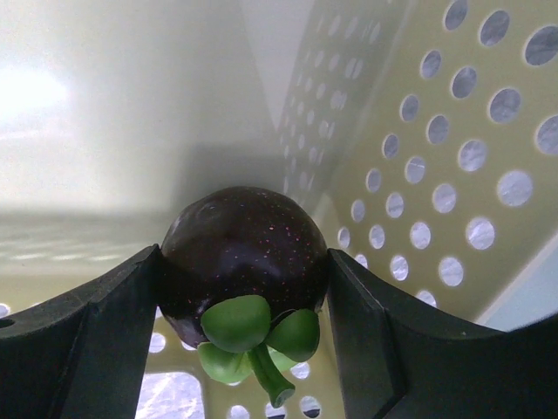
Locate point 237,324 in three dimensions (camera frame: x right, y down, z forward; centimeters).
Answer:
(-1.2, 3.4, 11.1)

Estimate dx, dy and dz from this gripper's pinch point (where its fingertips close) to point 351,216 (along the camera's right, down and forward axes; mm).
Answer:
(43, -15, 10)

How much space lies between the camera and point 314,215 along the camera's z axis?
0.584ft

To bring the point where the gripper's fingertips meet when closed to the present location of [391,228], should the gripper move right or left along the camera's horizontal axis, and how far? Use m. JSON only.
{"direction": "right", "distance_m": 0.053}

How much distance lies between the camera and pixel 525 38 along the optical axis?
0.314ft

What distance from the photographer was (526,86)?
95 millimetres

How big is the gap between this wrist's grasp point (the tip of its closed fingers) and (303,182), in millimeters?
41

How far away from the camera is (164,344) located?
14.5 centimetres

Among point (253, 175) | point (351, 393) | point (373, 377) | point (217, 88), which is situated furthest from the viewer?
point (253, 175)

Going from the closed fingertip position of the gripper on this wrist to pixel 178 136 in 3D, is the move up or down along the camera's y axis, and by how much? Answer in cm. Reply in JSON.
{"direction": "up", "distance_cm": 4.5}

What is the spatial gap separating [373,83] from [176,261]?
96 mm

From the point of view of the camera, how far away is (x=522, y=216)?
94 mm

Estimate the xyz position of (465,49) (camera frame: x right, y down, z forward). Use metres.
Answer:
(0.054, -0.046, 0.111)

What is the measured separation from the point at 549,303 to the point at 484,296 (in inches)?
6.97

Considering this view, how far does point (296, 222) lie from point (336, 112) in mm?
49

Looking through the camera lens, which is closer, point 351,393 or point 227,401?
point 351,393

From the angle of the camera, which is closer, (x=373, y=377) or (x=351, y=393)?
(x=373, y=377)

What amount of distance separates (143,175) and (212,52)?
53 mm

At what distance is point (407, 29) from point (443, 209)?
6.4 centimetres

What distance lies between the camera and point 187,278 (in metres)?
0.117

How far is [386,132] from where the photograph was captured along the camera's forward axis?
14.0cm

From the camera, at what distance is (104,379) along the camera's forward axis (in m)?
0.089

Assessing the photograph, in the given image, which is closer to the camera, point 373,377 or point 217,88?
point 373,377

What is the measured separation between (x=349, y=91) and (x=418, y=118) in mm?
29

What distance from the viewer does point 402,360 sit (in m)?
0.070

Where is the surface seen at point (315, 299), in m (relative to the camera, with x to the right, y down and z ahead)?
(0.012, 0.030, 0.126)

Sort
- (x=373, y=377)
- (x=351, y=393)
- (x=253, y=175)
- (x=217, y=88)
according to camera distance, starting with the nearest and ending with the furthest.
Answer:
1. (x=373, y=377)
2. (x=351, y=393)
3. (x=217, y=88)
4. (x=253, y=175)
